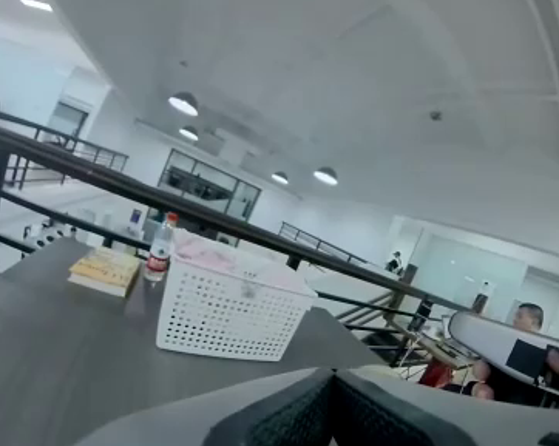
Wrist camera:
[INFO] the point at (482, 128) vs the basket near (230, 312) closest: The basket near (230, 312).
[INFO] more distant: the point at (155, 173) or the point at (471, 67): The point at (155, 173).
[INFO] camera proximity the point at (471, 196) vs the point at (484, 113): The point at (484, 113).
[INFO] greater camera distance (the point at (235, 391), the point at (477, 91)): The point at (477, 91).
